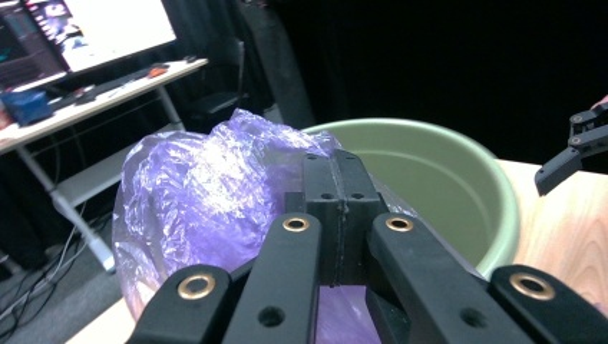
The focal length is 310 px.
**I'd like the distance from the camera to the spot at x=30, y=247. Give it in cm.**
From the viewpoint of this photo, the spot at x=30, y=247 is 162.1 cm away.

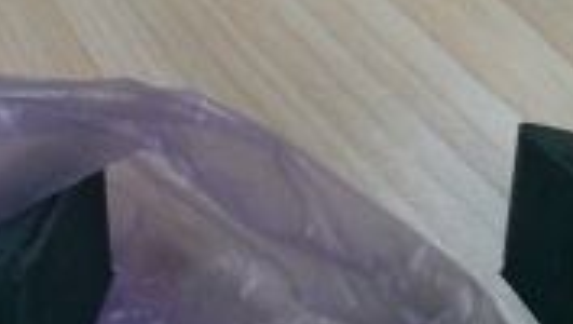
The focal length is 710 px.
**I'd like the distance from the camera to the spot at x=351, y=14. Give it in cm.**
From the viewpoint of this photo, the spot at x=351, y=14 is 14.1 cm away.

